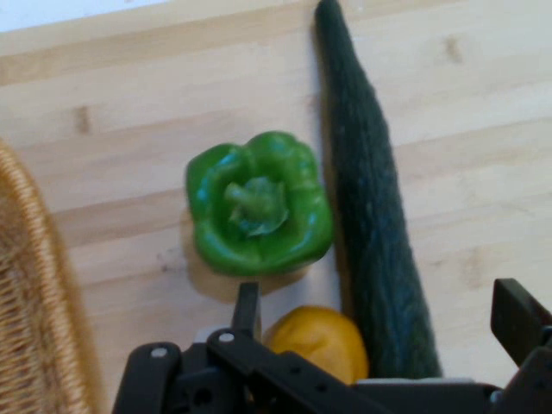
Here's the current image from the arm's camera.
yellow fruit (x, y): <318, 342>
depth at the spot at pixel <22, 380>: 289 millimetres
